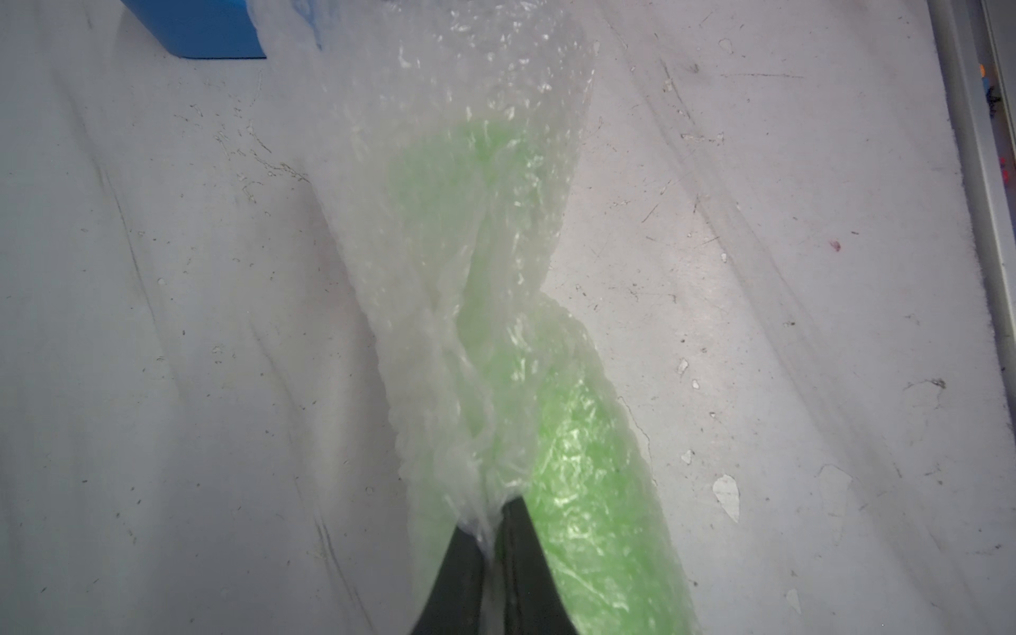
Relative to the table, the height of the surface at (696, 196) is 0.0 cm.
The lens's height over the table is 18.3 cm.
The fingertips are 8.1 cm off the table.
